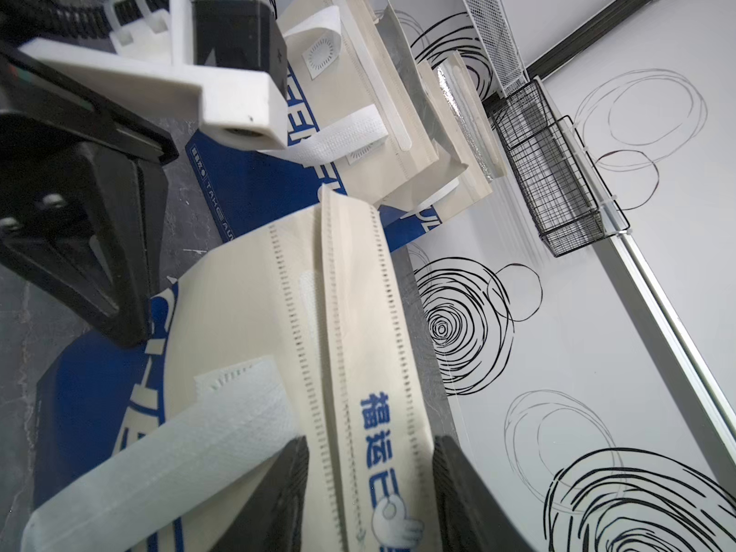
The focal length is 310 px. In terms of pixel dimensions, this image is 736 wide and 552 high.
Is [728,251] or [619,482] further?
[619,482]

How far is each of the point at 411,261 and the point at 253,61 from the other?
2.326 ft

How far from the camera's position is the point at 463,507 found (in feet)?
0.223

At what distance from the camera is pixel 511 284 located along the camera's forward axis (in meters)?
0.701

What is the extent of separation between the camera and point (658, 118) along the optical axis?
1.902 ft

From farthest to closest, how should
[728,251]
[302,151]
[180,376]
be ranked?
[728,251] → [302,151] → [180,376]

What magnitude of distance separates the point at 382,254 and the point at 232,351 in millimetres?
63

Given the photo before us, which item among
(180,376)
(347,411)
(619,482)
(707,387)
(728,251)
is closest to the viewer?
(347,411)

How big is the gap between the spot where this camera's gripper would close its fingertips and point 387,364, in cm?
2.4

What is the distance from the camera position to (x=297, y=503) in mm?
82

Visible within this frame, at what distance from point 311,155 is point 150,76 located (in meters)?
0.155

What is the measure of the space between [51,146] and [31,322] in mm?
194

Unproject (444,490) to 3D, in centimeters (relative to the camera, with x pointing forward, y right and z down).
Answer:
(8.4, 2.1, 5.4)

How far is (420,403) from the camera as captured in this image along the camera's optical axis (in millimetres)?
99

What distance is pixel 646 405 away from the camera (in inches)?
20.77

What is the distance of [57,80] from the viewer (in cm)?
11.6

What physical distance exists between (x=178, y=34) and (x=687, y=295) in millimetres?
740

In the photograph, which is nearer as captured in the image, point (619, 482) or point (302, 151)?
point (302, 151)

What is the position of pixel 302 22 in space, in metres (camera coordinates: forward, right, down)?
(0.262, -0.056, -0.201)

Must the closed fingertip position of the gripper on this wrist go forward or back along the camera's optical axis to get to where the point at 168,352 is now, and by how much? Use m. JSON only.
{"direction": "forward", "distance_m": 0.030}

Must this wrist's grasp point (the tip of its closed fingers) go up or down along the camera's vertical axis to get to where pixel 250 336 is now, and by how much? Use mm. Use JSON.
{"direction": "up", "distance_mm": 30}

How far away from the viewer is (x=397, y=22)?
307 mm

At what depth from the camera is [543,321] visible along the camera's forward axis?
64.9 centimetres

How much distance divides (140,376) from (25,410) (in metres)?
0.161

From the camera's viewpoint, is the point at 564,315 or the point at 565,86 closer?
the point at 564,315

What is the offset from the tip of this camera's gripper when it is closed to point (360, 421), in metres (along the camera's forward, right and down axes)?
(0.001, -0.004, -0.008)

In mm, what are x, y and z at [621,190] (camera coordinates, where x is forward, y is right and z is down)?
(598, 498, -156)
